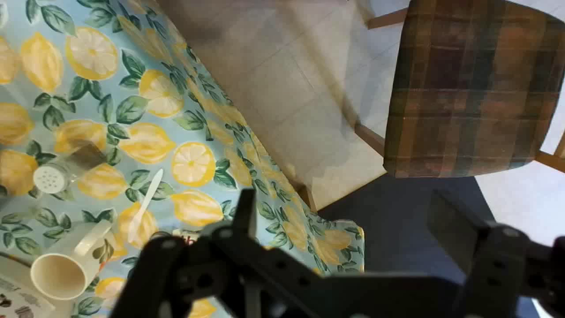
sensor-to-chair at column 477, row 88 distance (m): 0.833
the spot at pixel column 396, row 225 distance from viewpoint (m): 1.491
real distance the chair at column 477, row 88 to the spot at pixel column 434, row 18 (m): 0.216
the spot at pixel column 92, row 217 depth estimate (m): 0.565
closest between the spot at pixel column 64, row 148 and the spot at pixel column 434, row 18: spot at pixel column 64, row 148
